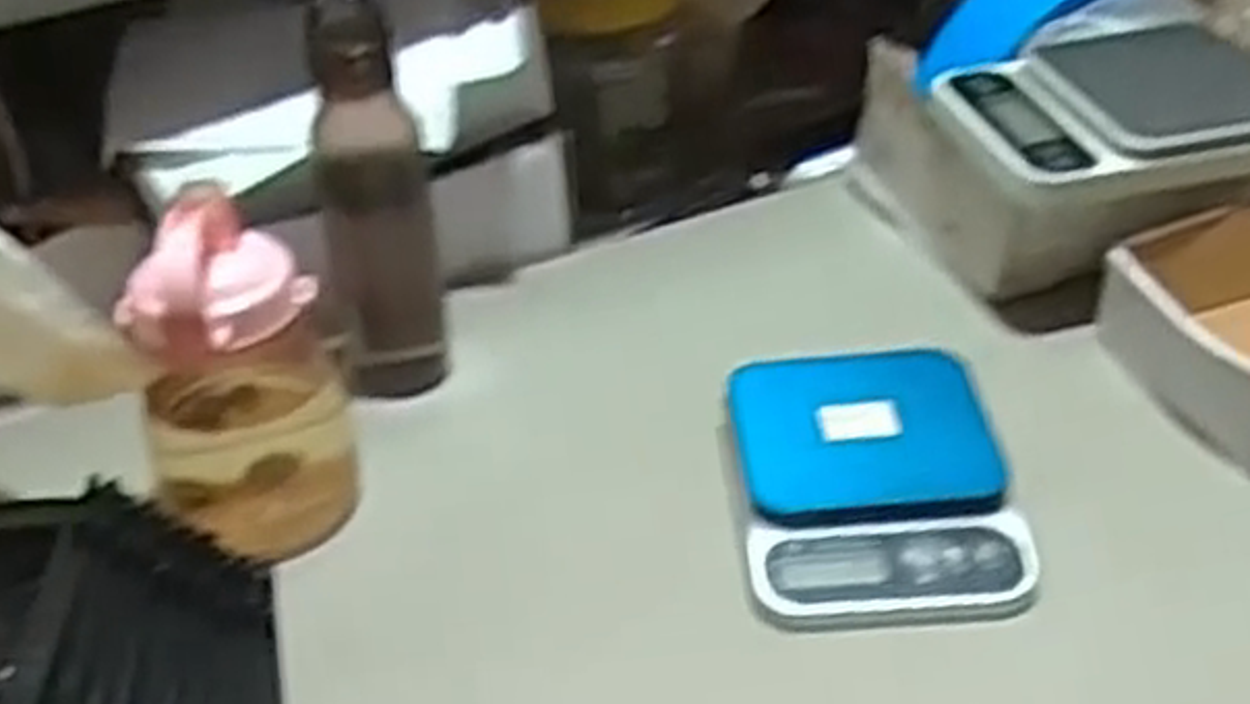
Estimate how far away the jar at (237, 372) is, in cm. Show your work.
Edges: (189, 187), (280, 562)
Physical size ≈ 21.5 cm
Size in pixels = √((280 − 189)² + (562 − 187)²) = 386 px
Focal length ≈ 1510 px
Distance from the camera = focal length × physical size ÷ size in pixels = 1510 × 21.5 ÷ 386 = 84.1 cm
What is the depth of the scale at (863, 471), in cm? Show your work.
Edges: (740, 526), (1029, 526)
Physical size ≈ 16.1 cm
Size in pixels = 1029 − 740 = 289 px
Distance from the camera = focal length × physical size ÷ size in pixels = 1510 × 16.1 ÷ 289 = 84.1 cm
